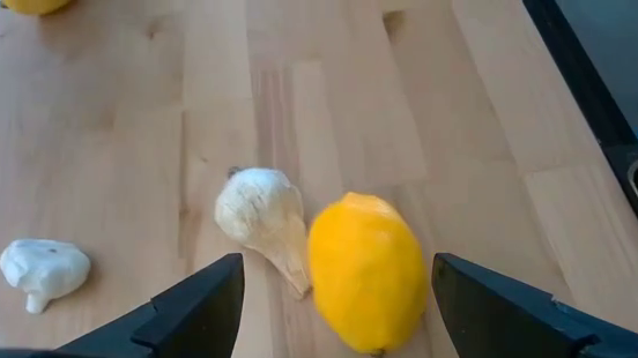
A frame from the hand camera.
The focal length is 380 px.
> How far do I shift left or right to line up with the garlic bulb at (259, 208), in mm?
left: 30 mm
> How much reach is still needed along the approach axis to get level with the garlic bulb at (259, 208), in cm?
5.9 cm
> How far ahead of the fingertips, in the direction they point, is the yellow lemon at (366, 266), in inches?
1.0 in
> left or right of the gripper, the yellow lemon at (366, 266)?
right
